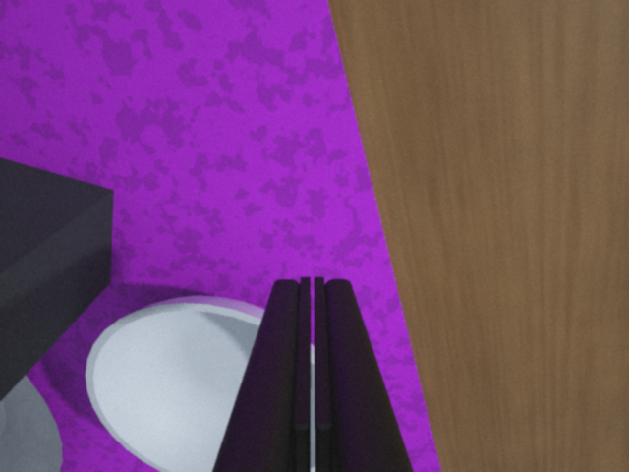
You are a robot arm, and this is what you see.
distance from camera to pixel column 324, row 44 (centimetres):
13.0
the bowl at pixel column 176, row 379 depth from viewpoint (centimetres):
19.5
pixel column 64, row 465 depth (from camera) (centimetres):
24.6
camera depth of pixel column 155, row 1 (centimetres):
13.0
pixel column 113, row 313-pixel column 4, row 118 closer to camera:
pixel column 4, row 118
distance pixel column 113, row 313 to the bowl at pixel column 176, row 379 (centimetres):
4.0
